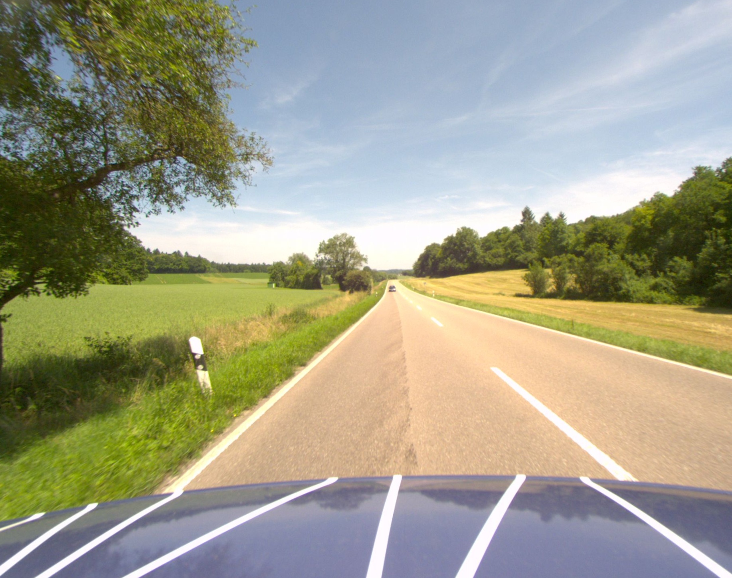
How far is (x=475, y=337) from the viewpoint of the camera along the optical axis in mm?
11551

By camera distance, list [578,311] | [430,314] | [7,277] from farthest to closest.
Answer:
[578,311], [430,314], [7,277]

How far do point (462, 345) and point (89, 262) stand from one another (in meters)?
8.36

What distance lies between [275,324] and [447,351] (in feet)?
42.2

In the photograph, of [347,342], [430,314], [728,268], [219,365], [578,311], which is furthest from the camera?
[728,268]

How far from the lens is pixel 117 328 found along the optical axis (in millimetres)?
17776

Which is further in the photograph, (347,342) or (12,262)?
(347,342)

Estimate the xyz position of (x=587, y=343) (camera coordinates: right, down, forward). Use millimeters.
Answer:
(6318, 1560, 9761)

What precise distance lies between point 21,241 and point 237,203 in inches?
167

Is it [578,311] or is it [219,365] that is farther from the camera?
[578,311]

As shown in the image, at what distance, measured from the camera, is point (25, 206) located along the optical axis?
21.3 feet

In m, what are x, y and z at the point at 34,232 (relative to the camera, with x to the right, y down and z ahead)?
(-5.37, -0.91, 6.53)

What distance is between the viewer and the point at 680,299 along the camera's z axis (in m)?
40.6

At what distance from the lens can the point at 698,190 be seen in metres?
46.2

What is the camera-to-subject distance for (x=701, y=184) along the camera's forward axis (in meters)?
47.5

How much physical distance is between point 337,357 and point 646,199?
207 ft

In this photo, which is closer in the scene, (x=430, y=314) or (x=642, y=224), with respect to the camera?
(x=430, y=314)

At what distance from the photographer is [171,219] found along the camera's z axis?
10175 millimetres

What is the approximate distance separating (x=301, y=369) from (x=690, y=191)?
61.9 metres

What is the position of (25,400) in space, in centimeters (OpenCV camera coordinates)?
(-612, 205, 721)

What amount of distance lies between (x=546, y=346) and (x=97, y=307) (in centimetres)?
2590

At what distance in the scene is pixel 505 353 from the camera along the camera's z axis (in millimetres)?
8631

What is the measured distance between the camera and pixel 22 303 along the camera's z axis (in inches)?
249
